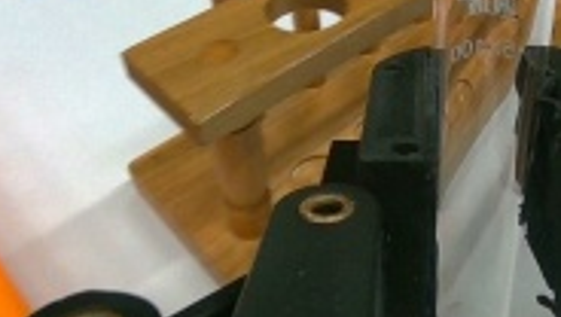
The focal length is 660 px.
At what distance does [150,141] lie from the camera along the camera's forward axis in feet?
0.896

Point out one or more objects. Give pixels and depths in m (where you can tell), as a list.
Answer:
- clear glass test tube (492, 22)
- wooden rack (278, 44): 0.172 m

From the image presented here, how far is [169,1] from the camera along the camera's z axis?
0.334 m

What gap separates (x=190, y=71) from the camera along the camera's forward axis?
0.168 m

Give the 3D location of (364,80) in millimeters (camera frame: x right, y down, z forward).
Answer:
(34, -31, 262)

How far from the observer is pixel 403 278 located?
3.30 inches

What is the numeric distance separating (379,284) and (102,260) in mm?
190

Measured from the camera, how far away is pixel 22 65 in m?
0.311

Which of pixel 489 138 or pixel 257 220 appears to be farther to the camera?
pixel 257 220

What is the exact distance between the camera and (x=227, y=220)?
225 millimetres

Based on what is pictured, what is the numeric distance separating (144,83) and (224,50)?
2.1 cm

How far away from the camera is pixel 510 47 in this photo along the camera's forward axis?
7.3cm

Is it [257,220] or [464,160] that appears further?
[257,220]

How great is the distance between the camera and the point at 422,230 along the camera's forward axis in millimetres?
80

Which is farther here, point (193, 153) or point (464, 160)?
point (193, 153)

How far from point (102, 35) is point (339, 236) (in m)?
0.275

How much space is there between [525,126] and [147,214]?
0.614ft

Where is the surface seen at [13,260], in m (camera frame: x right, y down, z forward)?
(-0.085, 0.032, 0.245)
